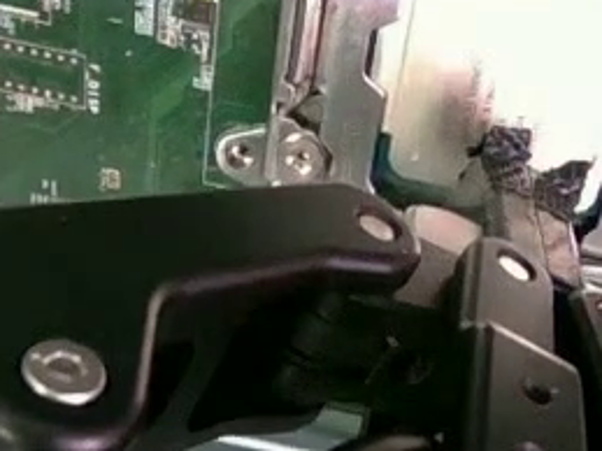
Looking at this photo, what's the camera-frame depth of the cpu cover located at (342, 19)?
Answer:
15.7 cm from the camera.
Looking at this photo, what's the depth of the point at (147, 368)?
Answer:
7.8 cm from the camera.
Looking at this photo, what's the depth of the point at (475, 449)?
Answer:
7.7 cm from the camera.
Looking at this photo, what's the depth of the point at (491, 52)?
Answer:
15.2 cm from the camera.
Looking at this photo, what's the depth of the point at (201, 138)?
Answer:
18.1 cm from the camera.
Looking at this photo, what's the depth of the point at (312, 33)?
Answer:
16.0 cm from the camera.
